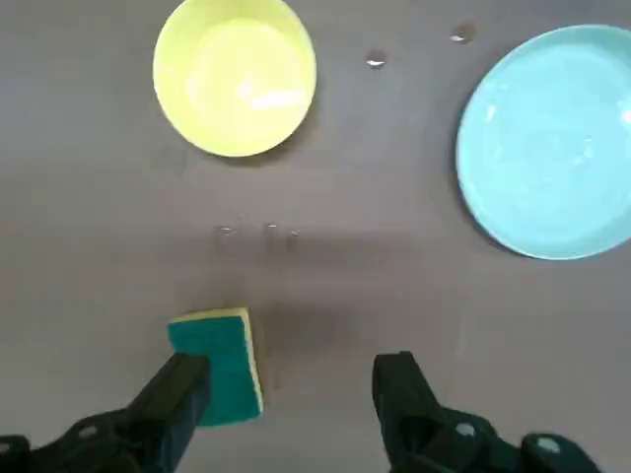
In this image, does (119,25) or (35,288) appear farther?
(35,288)

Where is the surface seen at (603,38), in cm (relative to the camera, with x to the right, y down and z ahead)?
(22.1, -15.7, 29.4)

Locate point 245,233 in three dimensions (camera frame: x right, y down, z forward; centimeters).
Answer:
(-6.5, -0.7, 34.3)

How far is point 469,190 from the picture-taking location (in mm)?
319

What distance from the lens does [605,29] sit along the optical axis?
288 millimetres

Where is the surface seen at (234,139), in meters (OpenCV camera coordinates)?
(-0.070, -0.084, 0.315)

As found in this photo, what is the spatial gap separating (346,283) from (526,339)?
0.583ft

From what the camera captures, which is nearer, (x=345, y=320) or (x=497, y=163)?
(x=497, y=163)

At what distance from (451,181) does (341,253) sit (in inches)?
4.50

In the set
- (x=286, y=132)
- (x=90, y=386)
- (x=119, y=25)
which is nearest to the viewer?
(x=286, y=132)

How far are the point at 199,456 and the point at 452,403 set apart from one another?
25.9 cm

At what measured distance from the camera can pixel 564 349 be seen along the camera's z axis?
0.35 m

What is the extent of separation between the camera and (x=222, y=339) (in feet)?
1.09

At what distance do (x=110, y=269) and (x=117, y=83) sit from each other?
0.543ft

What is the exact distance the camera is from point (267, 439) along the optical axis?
38.0 centimetres

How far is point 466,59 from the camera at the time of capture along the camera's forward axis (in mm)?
313

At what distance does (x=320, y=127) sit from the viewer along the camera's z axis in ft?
1.07

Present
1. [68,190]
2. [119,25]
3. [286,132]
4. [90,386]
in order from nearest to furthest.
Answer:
1. [286,132]
2. [119,25]
3. [68,190]
4. [90,386]

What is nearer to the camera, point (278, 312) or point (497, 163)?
point (497, 163)

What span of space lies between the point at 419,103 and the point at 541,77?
10.0cm

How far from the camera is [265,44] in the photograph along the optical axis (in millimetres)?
306

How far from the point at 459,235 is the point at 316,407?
0.21 m

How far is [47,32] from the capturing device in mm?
317
